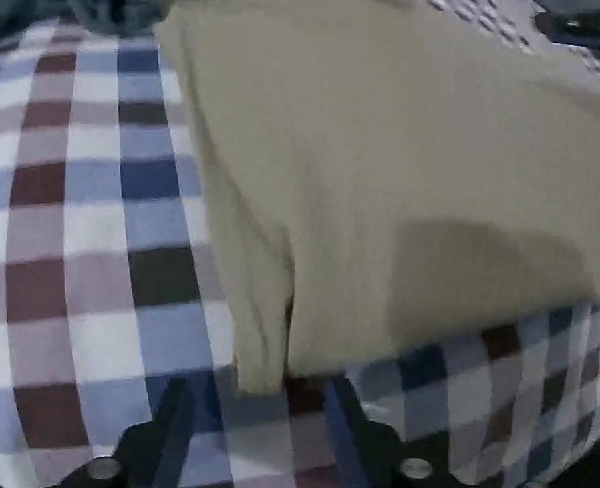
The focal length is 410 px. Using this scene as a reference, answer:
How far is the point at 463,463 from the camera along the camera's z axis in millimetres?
170

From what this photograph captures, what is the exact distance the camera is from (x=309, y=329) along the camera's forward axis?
0.149 m

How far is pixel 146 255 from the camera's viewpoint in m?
0.149

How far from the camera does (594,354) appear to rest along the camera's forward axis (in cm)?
21.2

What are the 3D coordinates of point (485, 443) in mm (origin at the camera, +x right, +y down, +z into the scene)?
(97, 97, 175)

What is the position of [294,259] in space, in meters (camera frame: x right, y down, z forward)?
(-0.002, 0.006, 0.159)

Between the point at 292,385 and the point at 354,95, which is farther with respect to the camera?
the point at 354,95

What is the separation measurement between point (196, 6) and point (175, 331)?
222 mm

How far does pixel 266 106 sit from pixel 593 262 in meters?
0.227

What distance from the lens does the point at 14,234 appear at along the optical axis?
0.135 meters

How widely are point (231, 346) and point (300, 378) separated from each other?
0.029 metres

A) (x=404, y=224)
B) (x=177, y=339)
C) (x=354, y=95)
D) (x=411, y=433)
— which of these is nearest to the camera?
(x=177, y=339)

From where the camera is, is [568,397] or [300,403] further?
[568,397]

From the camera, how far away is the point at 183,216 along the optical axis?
16.3 centimetres

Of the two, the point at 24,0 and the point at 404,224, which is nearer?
the point at 404,224

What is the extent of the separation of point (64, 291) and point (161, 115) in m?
0.107

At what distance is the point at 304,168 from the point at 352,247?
0.137ft

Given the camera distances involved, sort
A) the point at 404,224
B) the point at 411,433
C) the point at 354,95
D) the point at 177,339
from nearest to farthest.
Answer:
the point at 177,339 < the point at 411,433 < the point at 404,224 < the point at 354,95

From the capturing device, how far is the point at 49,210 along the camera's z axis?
145mm

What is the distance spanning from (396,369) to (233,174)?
107mm

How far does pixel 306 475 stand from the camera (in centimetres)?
14.5

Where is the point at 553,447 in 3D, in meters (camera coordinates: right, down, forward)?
(0.167, 0.122, 0.201)

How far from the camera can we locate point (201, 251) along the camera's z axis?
15.7 cm
